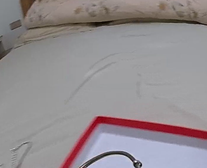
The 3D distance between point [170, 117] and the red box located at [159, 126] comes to 3.0 inches.
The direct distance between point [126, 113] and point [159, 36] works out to 23.4 inches.
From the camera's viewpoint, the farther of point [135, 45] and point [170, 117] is point [135, 45].
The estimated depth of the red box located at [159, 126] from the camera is 10.2 inches.
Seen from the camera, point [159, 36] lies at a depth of 32.7 inches.
